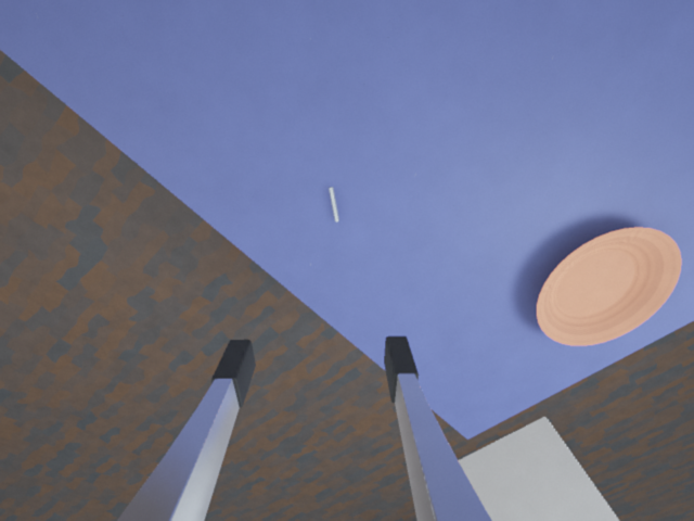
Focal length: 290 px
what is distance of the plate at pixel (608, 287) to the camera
Relative to the camera, the plate at pixel (608, 287) sits at a depth of 42.8cm.
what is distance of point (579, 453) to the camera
Relative to the camera, point (579, 453) sits at a depth of 173.8cm.
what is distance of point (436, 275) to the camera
Relative to the camera, point (436, 275) sits at a depth of 40.9cm.
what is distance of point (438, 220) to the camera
Relative to the camera, point (438, 220) sits at a depth of 37.3cm.
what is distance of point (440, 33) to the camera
Relative to the camera, point (440, 33) sits at a depth of 28.6cm.
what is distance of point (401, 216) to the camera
Relative to the camera, point (401, 216) sits at a depth of 36.8cm.
